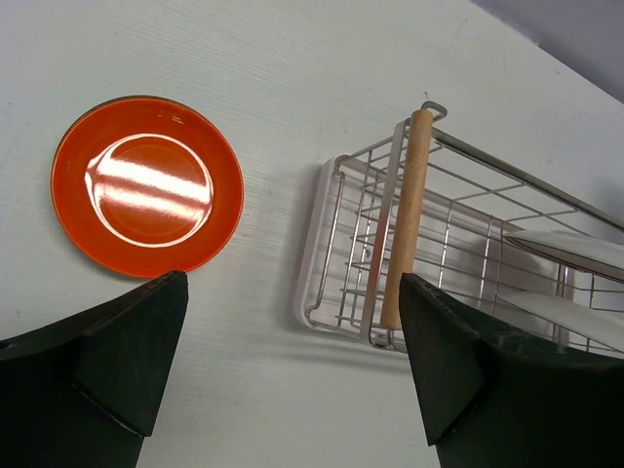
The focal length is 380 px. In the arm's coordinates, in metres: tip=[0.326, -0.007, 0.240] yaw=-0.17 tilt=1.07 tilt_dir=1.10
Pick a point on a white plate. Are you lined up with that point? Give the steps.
White plate: at (603, 329)
Going straight down, the gripper lands at: (185, 280)
Gap right in the picture ≈ 0.340 m
Gap up in the picture ≈ -0.045 m
Picture right, in the arm's axes = (cos(yaw), sin(yaw)) = (cos(-0.17), sin(-0.17)) = (0.986, -0.169)
Picture up, in the arm's axes = (-sin(yaw), cos(yaw)) = (0.169, 0.986)
Move = gap right × picture right + gap up × picture up = 0.340 × (0.986, -0.169) + (-0.045) × (0.169, 0.986) = (0.328, -0.102) m
New position = tip + move = (0.326, -0.007) + (0.328, -0.102) = (0.654, -0.109) m
Length of the move = √(0.328² + (-0.102)²) = 0.343 m
Lined up (within 0.02 m)? 0.343 ≥ 0.02, so no
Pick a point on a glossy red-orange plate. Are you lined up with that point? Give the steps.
Glossy red-orange plate: at (148, 179)
Going straight down, the gripper lands at: (185, 280)
Gap right in the picture ≈ -0.035 m
Gap up in the picture ≈ 0.088 m
Picture right, in the arm's axes = (cos(yaw), sin(yaw)) = (cos(-0.17), sin(-0.17)) = (0.986, -0.169)
Picture up, in the arm's axes = (-sin(yaw), cos(yaw)) = (0.169, 0.986)
Move = gap right × picture right + gap up × picture up = -0.035 × (0.986, -0.169) + 0.088 × (0.169, 0.986) = (-0.020, 0.093) m
New position = tip + move = (0.326, -0.007) + (-0.020, 0.093) = (0.306, 0.086) m
Length of the move = √((-0.020)² + 0.093²) = 0.095 m
Lined up (within 0.02 m)? 0.095 ≥ 0.02, so no
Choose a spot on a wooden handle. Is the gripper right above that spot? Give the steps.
Wooden handle: at (416, 156)
Going straight down, the gripper lands at: (185, 280)
Gap right in the picture ≈ 0.110 m
Gap up in the picture ≈ 0.080 m
Picture right, in the arm's axes = (cos(yaw), sin(yaw)) = (cos(-0.17), sin(-0.17)) = (0.986, -0.169)
Picture up, in the arm's axes = (-sin(yaw), cos(yaw)) = (0.169, 0.986)
Move = gap right × picture right + gap up × picture up = 0.110 × (0.986, -0.169) + 0.080 × (0.169, 0.986) = (0.122, 0.060) m
New position = tip + move = (0.326, -0.007) + (0.122, 0.060) = (0.448, 0.053) m
Length of the move = √(0.122² + 0.060²) = 0.136 m
Lined up (within 0.02 m)? 0.136 ≥ 0.02, so no
